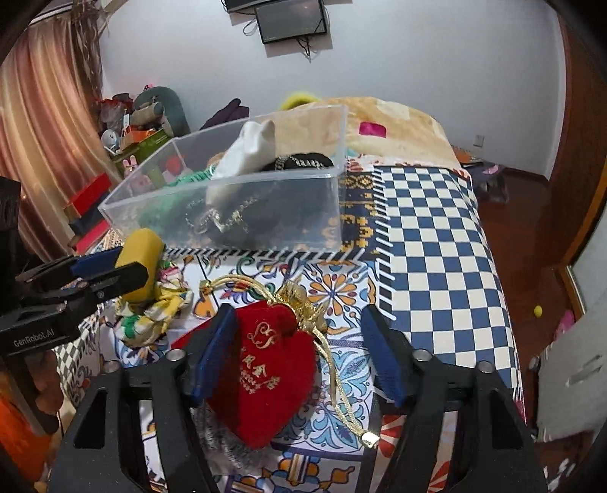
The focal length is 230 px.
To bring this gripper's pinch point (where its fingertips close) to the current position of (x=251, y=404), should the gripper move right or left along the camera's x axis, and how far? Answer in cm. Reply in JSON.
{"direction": "left", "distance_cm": 2.1}

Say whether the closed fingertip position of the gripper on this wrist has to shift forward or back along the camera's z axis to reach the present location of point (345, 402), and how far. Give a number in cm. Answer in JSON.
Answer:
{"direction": "back", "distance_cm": 2.1}

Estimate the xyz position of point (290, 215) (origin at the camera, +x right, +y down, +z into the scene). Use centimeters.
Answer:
(-0.4, -2.4, 15.6)

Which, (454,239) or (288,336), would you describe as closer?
(288,336)

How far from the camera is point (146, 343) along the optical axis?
0.486ft

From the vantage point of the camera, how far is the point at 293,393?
0.095m

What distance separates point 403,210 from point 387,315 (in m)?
0.105

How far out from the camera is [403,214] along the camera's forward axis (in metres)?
0.192

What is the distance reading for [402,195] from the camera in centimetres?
20.9

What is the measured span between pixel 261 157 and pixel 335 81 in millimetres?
1448

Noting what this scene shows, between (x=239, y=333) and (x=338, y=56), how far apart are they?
1.561 metres

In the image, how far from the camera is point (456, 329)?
0.117m

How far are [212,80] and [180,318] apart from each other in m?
1.730

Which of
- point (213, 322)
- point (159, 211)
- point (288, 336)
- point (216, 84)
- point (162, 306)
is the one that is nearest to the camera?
point (213, 322)

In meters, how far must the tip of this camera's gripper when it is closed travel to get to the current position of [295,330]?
0.010

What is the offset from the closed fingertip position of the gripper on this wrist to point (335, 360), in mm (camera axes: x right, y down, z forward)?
(22, 27, -3)

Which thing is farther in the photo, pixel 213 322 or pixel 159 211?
pixel 159 211

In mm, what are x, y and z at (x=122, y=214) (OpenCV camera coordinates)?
(-176, -38, 189)

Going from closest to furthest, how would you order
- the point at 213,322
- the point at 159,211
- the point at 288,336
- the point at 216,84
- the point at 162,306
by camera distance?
the point at 213,322 < the point at 288,336 < the point at 162,306 < the point at 159,211 < the point at 216,84

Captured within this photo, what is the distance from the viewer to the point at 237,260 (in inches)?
7.73

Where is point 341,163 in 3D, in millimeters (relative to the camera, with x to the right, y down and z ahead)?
(26, -51, 127)

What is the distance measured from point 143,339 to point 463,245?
265 millimetres

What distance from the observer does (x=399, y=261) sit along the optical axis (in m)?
0.162

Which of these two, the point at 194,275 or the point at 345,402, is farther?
the point at 194,275

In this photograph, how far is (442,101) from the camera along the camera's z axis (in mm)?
1066

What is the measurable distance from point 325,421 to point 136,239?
0.646 ft

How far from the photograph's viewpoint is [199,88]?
51.10 inches
